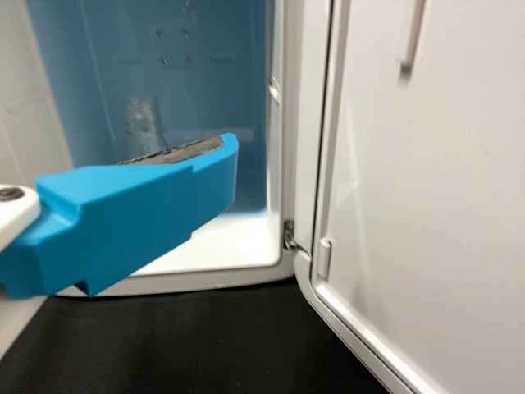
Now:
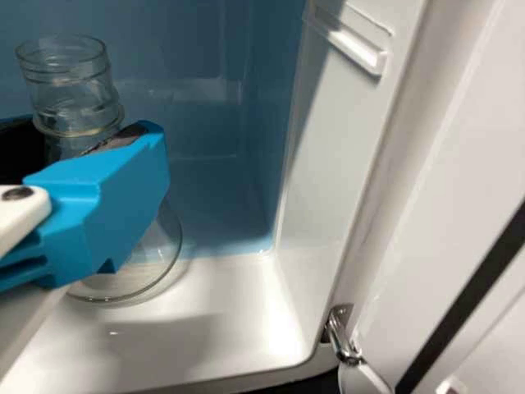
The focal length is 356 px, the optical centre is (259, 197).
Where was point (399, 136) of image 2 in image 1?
[286, 126]
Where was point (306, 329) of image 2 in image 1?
[277, 244]
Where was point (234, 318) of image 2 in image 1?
[240, 247]
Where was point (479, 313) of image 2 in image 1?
[322, 192]
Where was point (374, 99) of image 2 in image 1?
[278, 114]
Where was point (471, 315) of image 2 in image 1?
[320, 194]
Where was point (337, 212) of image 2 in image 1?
[278, 171]
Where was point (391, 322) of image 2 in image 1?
[304, 217]
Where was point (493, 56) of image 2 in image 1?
[304, 90]
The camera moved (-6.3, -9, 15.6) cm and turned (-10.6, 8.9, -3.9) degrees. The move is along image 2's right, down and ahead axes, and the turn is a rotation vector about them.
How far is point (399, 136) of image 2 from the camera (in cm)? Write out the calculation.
In image 1: (286, 126)
Lens distortion: small
With the camera's turn undone = (286, 126) rotated by (10.6, -8.9, 3.9) degrees = (238, 54)
Disparity in x = 238 - 399 = -161 px
Pixels from centre = 238 - 259 = -21 px
Depth = (focal length * move right - pixels from centre * move ahead) / disparity = (356 * (-6.3) - (-21) * 15.6) / (-161) = (-2242.8 - (-327.6)) / (-161) = -1915.2 / (-161) = 11.9 cm
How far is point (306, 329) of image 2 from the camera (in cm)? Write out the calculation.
In image 1: (277, 244)
Lens distortion: small
With the camera's turn undone = (277, 244) rotated by (10.6, -8.9, 3.9) degrees = (221, 177)
Disparity in y = 177 - 329 = -152 px
Pixels from centre = 177 - 197 = -20 px
Depth = (focal length * move down - pixels from centre * move ahead) / disparity = (356 * (-9) - (-20) * 15.6) / (-152) = (-3204 - (-312)) / (-152) = -2892 / (-152) = 19.0 cm
